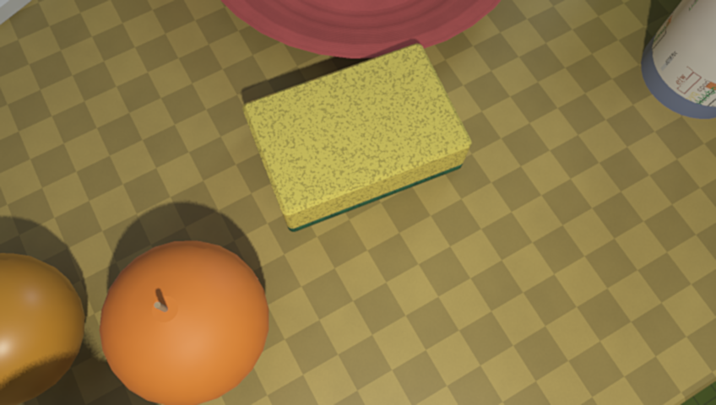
Tell me whether the sponge at [356, 136] is closer to the camera than the point at [154, 257]. (Y/N)
N
Tell me the distance between the point at [389, 278] and the sponge at [356, 136]. Give it in cm.
7.8cm
Compute the depth of the point at [10, 191] in camera coordinates. Give it in cm.
Its depth is about 33.4cm.
